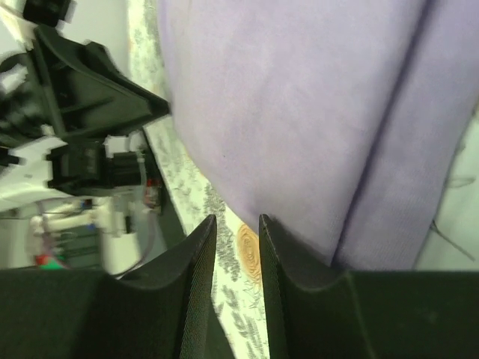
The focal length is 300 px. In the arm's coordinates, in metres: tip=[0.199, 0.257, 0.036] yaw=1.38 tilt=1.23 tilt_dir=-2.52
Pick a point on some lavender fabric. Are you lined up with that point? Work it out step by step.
Lavender fabric: pixel (322, 112)
Spot straight below the gripper: (253, 218)
Offset right in the picture ≈ 0.053 m
Offset up in the picture ≈ 0.050 m
Picture right, in the arm's axes = (cos(yaw), sin(yaw)) = (cos(1.38), sin(1.38)) = (0.190, 0.982)
Picture up, in the arm's axes = (-sin(yaw), cos(yaw)) = (-0.982, 0.190)
Move = offset right × picture right + offset up × picture up = 0.053 × (0.190, 0.982) + 0.050 × (-0.982, 0.190) = (-0.039, 0.062) m
Target = tip + move = (0.199, 0.257) + (-0.039, 0.062) = (0.160, 0.319) m
Length of the move = √((-0.039)² + 0.062²) = 0.073 m
Lined up (within 0.02 m)? 0.073 ≥ 0.02, so no
